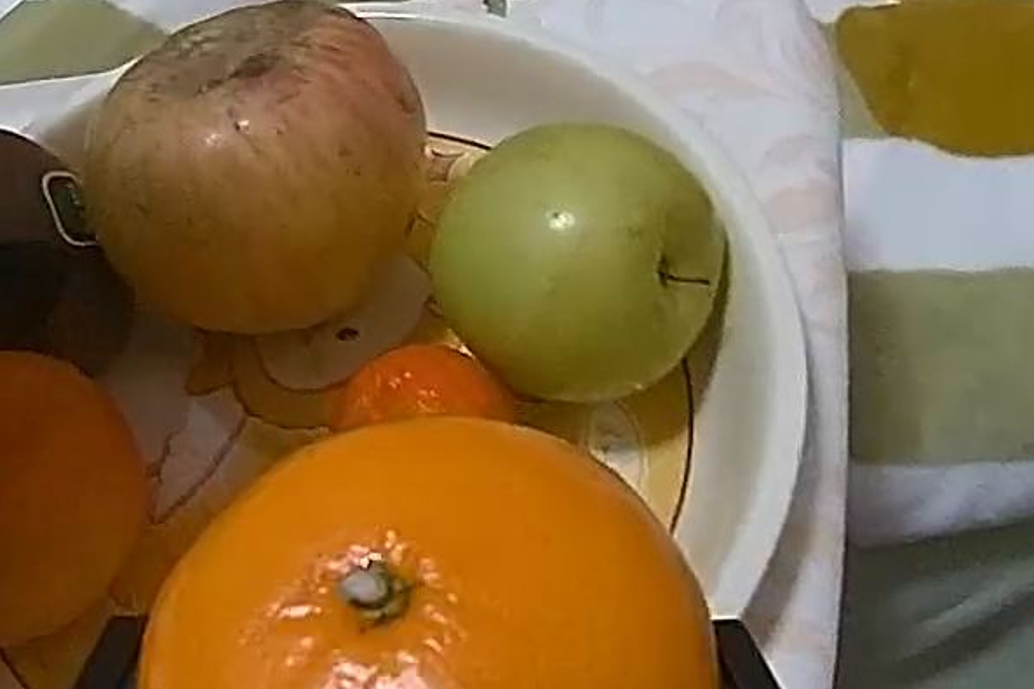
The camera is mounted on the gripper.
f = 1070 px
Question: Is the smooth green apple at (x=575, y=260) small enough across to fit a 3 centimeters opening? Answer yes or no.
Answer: No.

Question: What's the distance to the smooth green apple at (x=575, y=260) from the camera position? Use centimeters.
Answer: Approximately 18.5 centimeters.

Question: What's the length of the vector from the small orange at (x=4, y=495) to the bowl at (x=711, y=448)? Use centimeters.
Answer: Approximately 13.1 centimeters.

